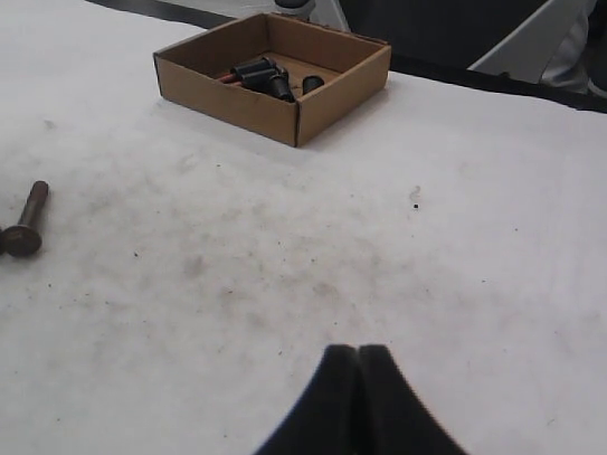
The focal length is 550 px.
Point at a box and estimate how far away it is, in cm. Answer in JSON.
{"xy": [280, 39], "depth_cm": 58.0}
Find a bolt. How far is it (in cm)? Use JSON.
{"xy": [20, 238], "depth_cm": 31.8}
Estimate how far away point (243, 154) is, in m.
0.430
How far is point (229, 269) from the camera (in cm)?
32.9
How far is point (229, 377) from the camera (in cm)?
27.0
